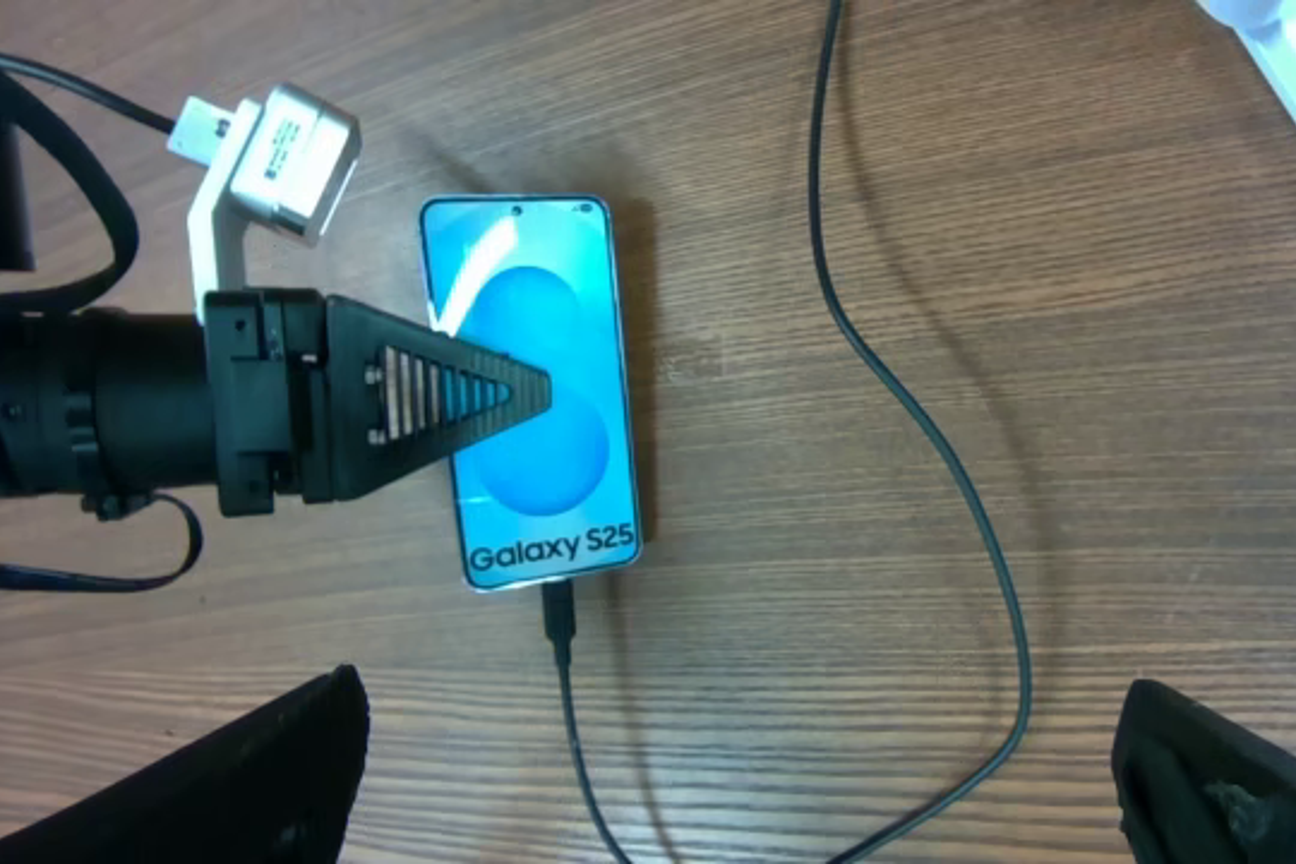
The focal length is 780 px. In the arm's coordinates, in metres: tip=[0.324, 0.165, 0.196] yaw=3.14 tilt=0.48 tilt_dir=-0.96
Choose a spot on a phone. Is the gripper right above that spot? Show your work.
Phone: pixel (522, 286)
Spot straight below the gripper: (901, 500)
Offset right in the picture ~ -0.137 m
Offset up in the picture ~ 0.079 m
Picture right, in the arm's axes = (cos(yaw), sin(yaw)) = (cos(3.14), sin(3.14)) = (-1.000, 0.002)
Picture up, in the arm's axes = (-sin(yaw), cos(yaw)) = (-0.002, -1.000)
Move = offset right * picture right + offset up * picture up = -0.137 * (-1.000, 0.002) + 0.079 * (-0.002, -1.000) = (0.137, -0.079) m
New position = tip + move = (0.324, 0.165) + (0.137, -0.079) = (0.461, 0.086) m
Length of the move = sqrt(0.137**2 + (-0.079)**2) = 0.158 m
Lined up (within 0.02 m)? 0.158 >= 0.02, so no
